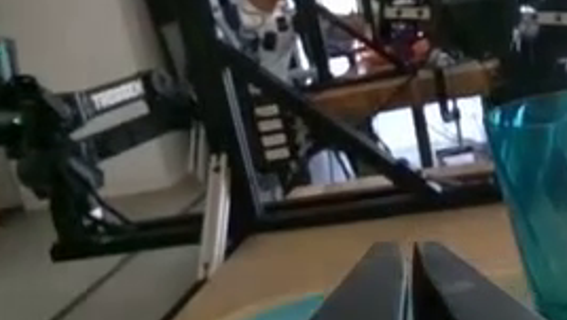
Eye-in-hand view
Looking at this photo, what's the depth of pixel <45, 160>? Tell me briefly. The camera is 37.9 in from pixel <45, 160>.
distance from camera to pixel <282, 153>? Tell me briefly. Looks like 36.7 in.
How long would a straight line from pixel <282, 153> to pixel <491, 37> be? Tell me briefly. I get 17.4 in.
What's the as-the-crow-flies distance from pixel <45, 160> to pixel <415, 282>? Tell me briefly. Best guess: 36.7 in.
Of pixel <491, 37> and pixel <415, 282>, which one is farther from the camera? Tell me briefly. Pixel <491, 37> lies farther out.
How far does the camera sit from pixel <172, 221>? Tell me briefly. Roughly 38.5 in from the viewpoint.
How far into the scene is pixel <216, 132>, counting from the camera? Tell me briefly. Close to 34.2 in.
Distance between pixel <417, 259> and pixel <216, 132> please
Tell me briefly. ~30.6 in
